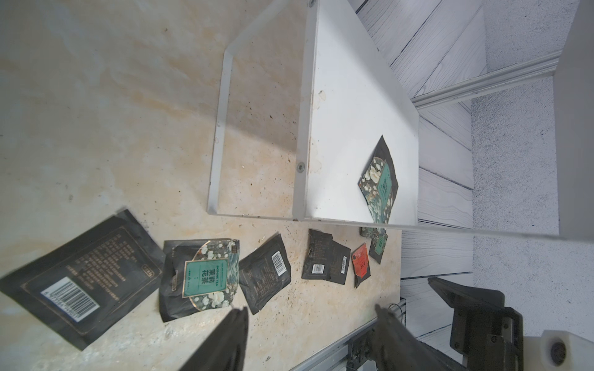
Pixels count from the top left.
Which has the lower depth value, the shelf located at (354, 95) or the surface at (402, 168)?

shelf located at (354, 95)

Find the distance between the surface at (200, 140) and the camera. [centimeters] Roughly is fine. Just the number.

25

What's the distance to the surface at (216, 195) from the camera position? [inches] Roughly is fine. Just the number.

10

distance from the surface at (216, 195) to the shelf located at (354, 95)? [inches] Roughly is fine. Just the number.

8

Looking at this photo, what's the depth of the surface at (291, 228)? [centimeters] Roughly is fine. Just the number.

36

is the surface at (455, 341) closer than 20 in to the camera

yes

